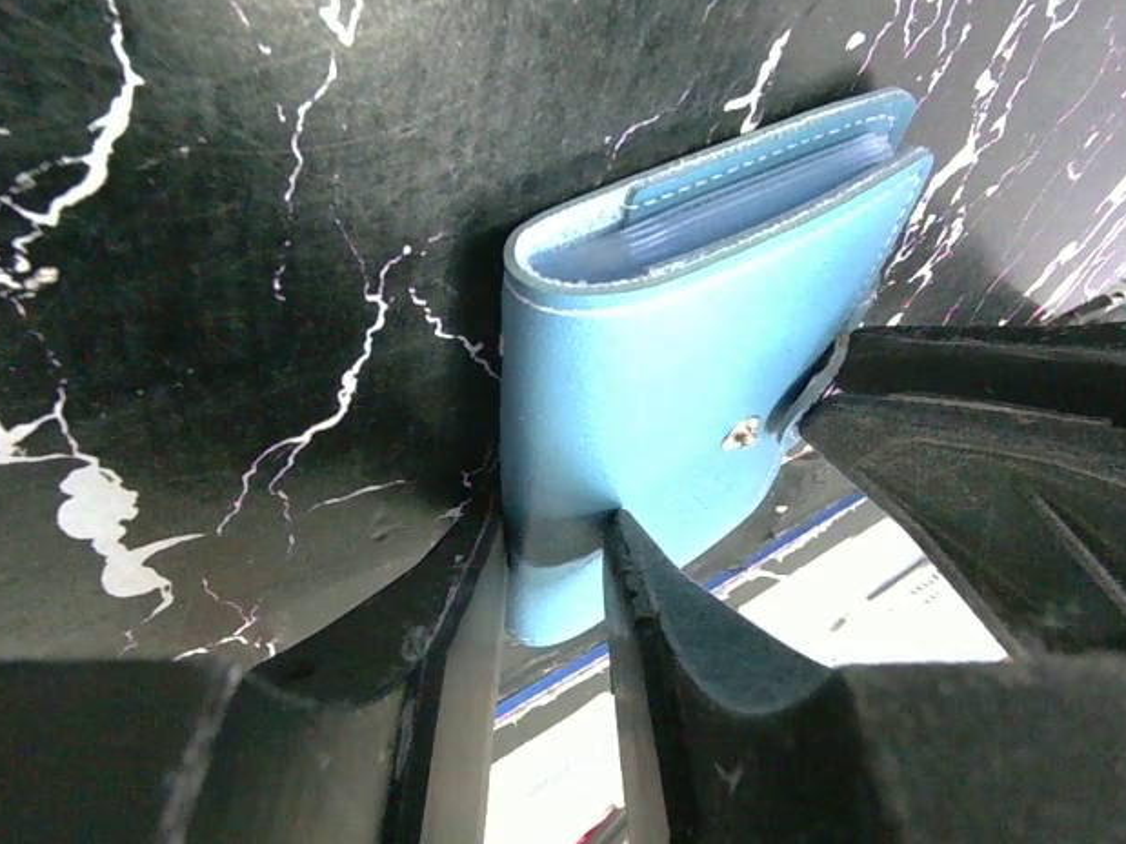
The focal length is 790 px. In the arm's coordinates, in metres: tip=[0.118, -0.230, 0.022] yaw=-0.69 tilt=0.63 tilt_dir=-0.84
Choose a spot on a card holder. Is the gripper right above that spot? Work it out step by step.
Card holder: pixel (692, 279)
Going straight down, the gripper lands at: (549, 508)
Error right in the picture ≈ 0.017 m
Error up in the picture ≈ 0.058 m
Picture right, in the arm's axes = (cos(yaw), sin(yaw)) = (cos(-0.69), sin(-0.69)) = (0.771, -0.637)
Picture up, in the arm's axes = (-sin(yaw), cos(yaw)) = (0.637, 0.771)
Move = error right * picture right + error up * picture up = 0.017 * (0.771, -0.637) + 0.058 * (0.637, 0.771) = (0.050, 0.034) m
Goal = tip + move = (0.118, -0.230) + (0.050, 0.034) = (0.168, -0.196) m
Length of the move = sqrt(0.050^2 + 0.034^2) = 0.060 m
Lined up (within 0.02 m)? 0.060 >= 0.02, so no
